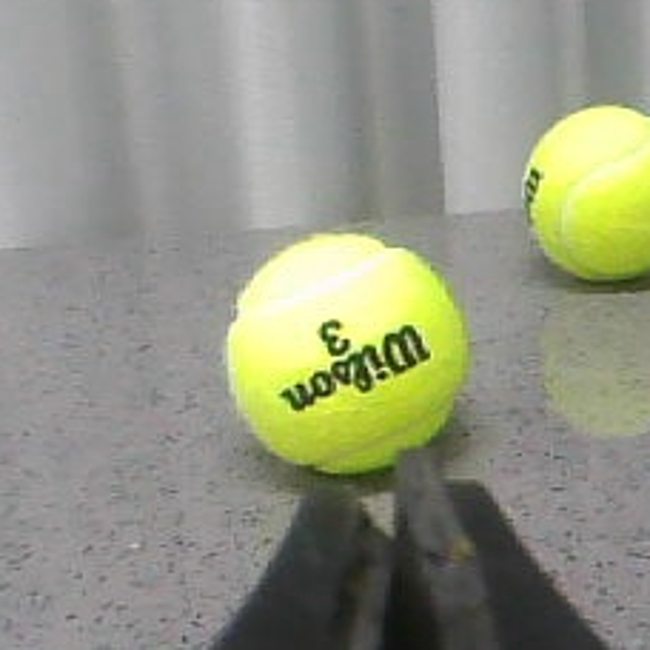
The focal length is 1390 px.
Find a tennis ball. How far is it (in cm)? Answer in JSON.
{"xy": [349, 334], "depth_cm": 37.2}
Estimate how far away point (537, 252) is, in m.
0.605
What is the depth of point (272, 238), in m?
0.662
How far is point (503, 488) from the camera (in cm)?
38.4
